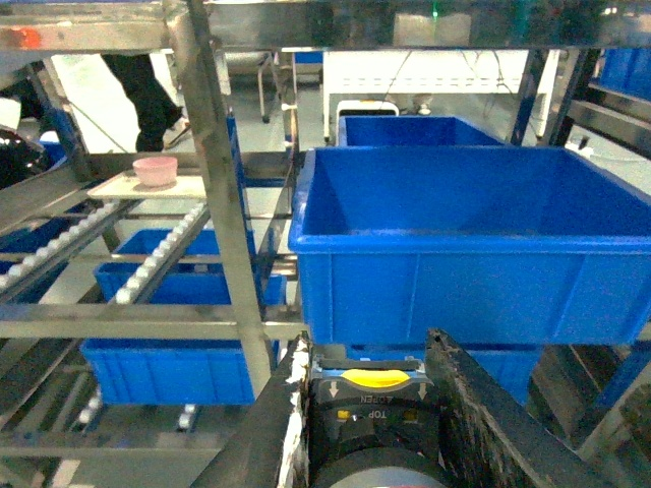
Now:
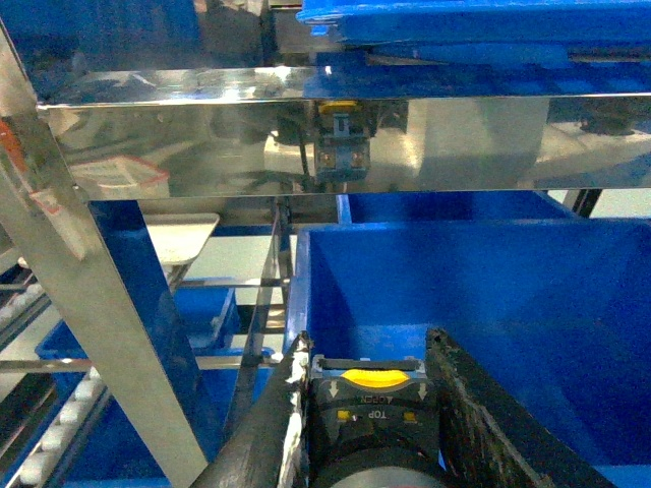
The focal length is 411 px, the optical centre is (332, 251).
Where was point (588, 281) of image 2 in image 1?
[524, 196]
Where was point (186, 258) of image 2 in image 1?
hidden
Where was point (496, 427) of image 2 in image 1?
on the gripper
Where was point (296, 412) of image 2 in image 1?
on the gripper
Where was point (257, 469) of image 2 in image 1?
on the gripper
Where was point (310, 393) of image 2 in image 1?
on the gripper
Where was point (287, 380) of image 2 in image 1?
on the gripper
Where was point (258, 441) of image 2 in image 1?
on the gripper
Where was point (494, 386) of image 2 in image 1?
on the gripper
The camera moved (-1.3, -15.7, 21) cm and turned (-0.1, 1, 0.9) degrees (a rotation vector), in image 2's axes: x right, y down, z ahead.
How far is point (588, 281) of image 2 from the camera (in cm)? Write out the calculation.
Match in image 1: (524, 196)
Lens distortion: small
Without the rotation = (524, 196) rotated by (0.1, -1, -0.9) degrees = (514, 193)
Shift in y = 193 − 281 = -88 px
Pixels from centre = 193 − 251 = -58 px
Depth = (focal length × move down − pixels from centre × move ahead) ÷ shift = (411 × (-15.7) − (-58) × 21) ÷ (-88) = (-6452.7 − (-1218)) ÷ (-88) = -5234.7 ÷ (-88) = 59.5 cm
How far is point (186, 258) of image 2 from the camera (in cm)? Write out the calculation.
Match in image 1: hidden, so can't triangulate
Depth by eye ≈ 87.9 cm
